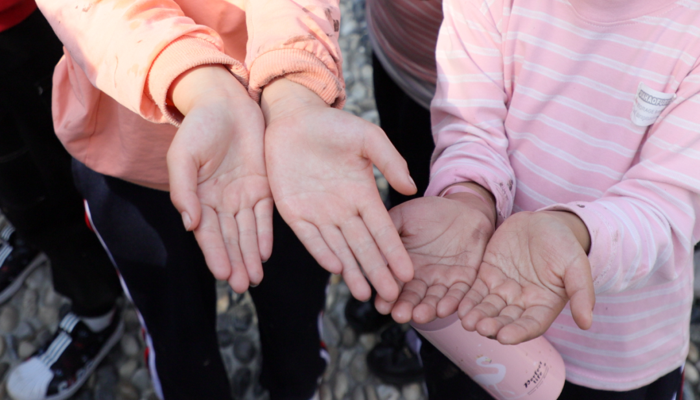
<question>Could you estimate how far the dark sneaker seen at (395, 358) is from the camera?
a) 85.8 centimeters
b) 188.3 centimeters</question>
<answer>a)</answer>
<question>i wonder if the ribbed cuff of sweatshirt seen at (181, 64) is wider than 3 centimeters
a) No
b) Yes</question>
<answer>b)</answer>
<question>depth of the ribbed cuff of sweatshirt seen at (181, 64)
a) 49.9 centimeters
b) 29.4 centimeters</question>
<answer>a)</answer>
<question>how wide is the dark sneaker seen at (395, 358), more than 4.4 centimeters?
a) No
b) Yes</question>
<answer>b)</answer>
